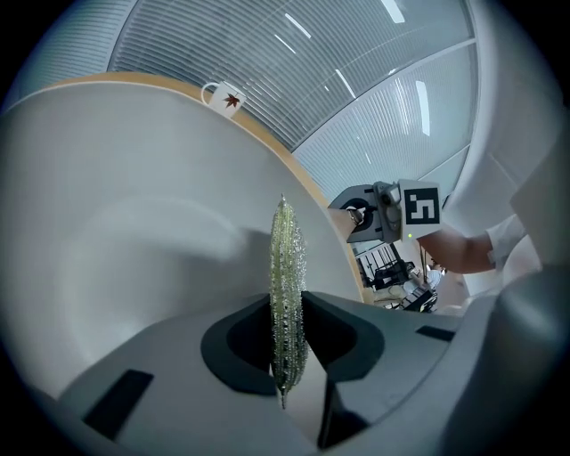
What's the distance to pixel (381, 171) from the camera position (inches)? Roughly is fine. 37
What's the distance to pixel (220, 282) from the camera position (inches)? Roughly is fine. 4
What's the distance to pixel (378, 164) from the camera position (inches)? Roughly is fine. 34
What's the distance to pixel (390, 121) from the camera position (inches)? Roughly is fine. 23
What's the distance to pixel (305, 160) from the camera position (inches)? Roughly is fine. 31
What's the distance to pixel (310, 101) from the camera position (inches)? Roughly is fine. 20
